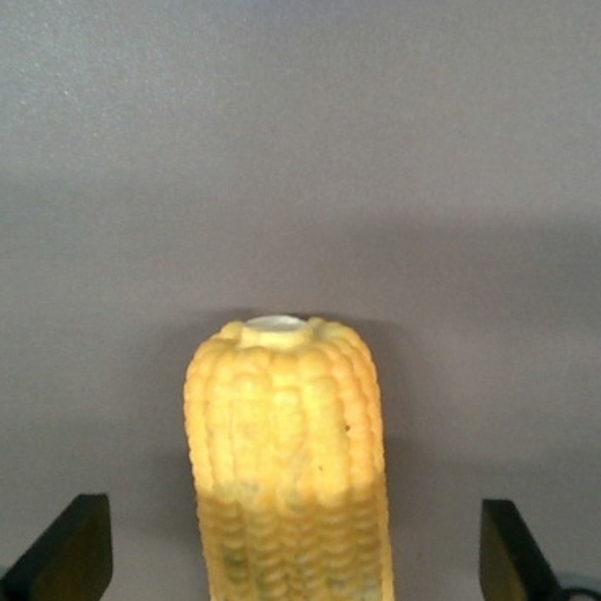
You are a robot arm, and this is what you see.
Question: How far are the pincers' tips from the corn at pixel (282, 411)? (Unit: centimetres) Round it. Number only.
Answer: 4

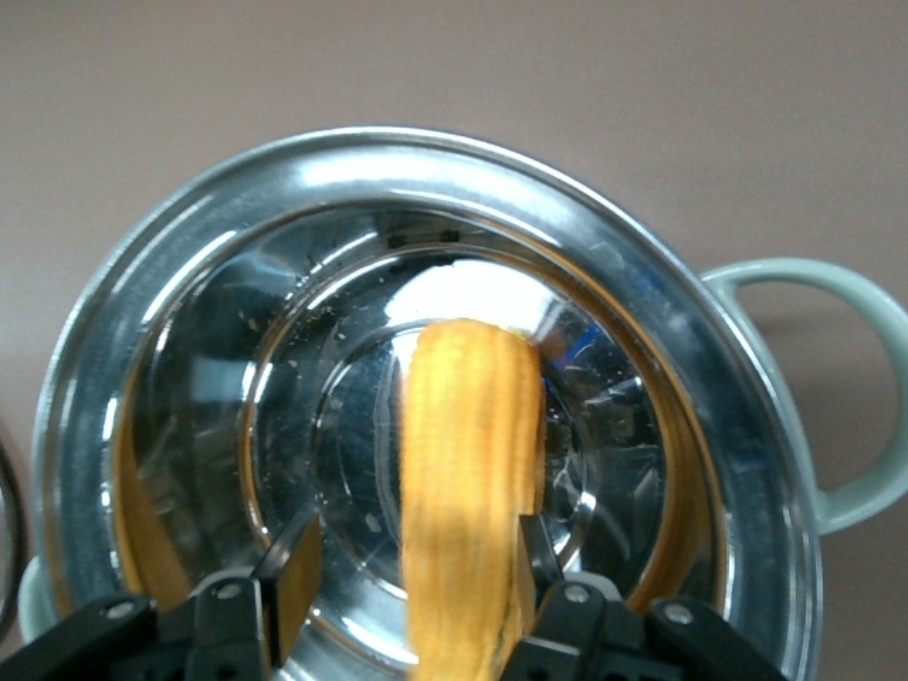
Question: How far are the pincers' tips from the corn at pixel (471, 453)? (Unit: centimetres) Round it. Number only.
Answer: 4

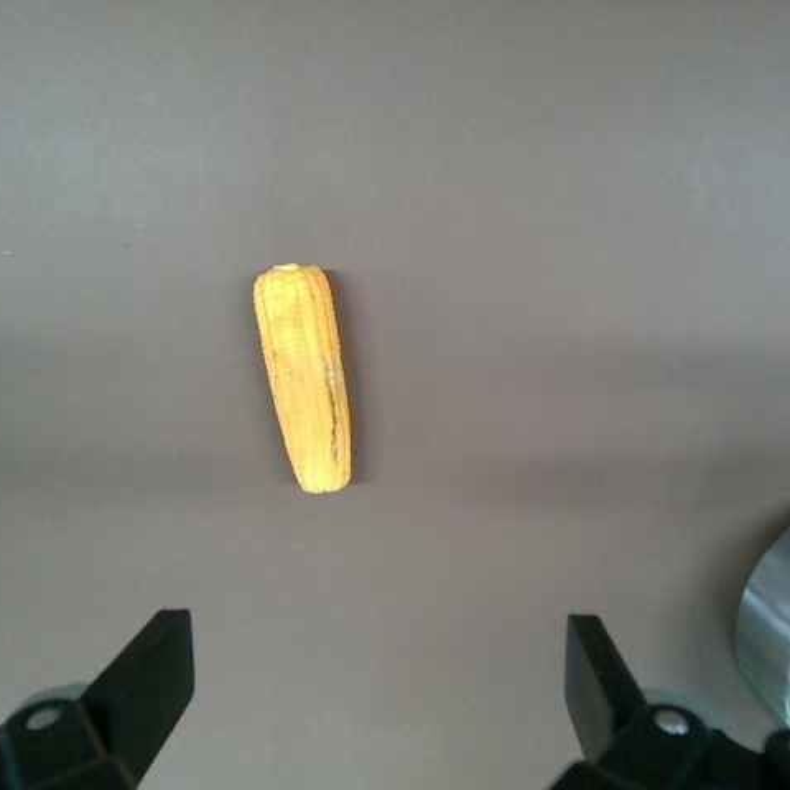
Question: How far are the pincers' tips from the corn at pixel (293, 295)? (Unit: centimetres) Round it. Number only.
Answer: 27

